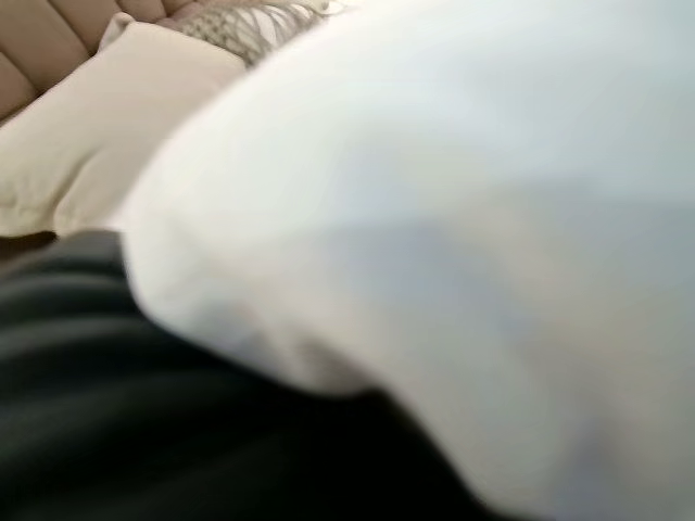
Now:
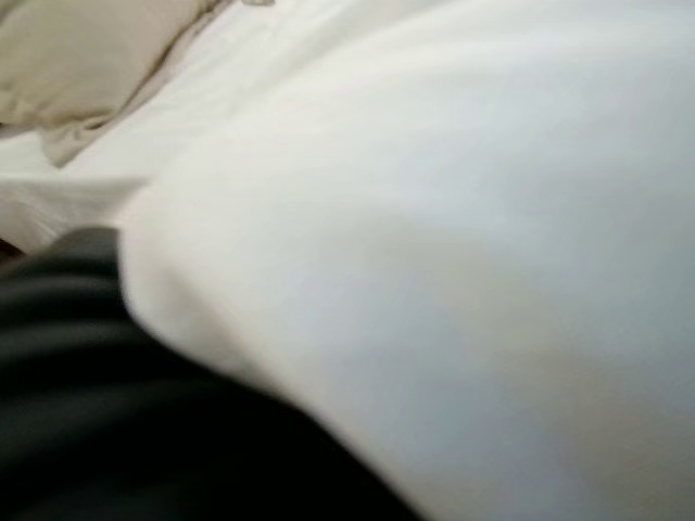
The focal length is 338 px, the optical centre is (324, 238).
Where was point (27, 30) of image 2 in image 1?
[94, 182]
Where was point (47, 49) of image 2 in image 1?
[109, 194]
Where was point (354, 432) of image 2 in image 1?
out of view
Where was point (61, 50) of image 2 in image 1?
[119, 193]
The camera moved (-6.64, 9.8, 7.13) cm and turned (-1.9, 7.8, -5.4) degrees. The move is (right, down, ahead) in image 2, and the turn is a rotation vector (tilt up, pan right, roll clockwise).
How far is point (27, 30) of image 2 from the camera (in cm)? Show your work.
In image 1: (94, 182)
Lens distortion: too large to triangulate
Depth by eye ≈ 39.4 cm
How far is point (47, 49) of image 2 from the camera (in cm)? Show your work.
In image 1: (109, 194)
Lens distortion: too large to triangulate
Depth by eye ≈ 39.8 cm
